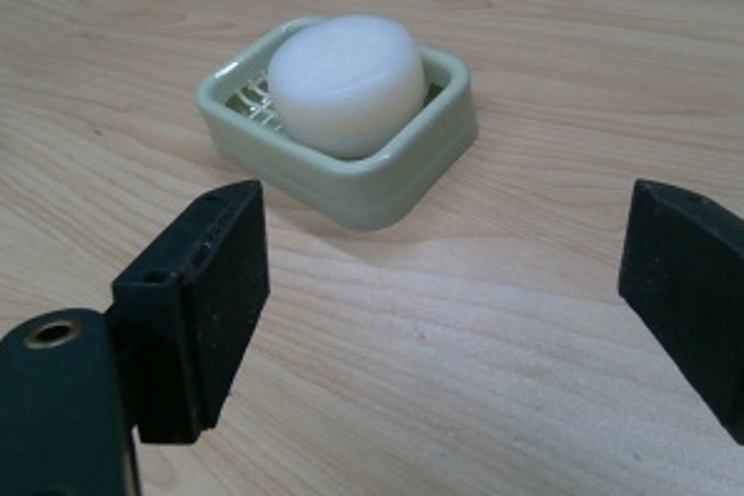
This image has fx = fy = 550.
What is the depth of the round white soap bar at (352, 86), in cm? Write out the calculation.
Physical size ≈ 6.4 cm
Edge pixels: (269, 86), (424, 86)
Apparent size = 424 - 269 = 155 px
Depth = focal length * physical size / apparent size = 550 * 6.4 / 155 = 22.7 cm
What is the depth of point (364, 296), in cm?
20.7
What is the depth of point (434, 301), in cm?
20.0
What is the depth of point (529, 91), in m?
0.27
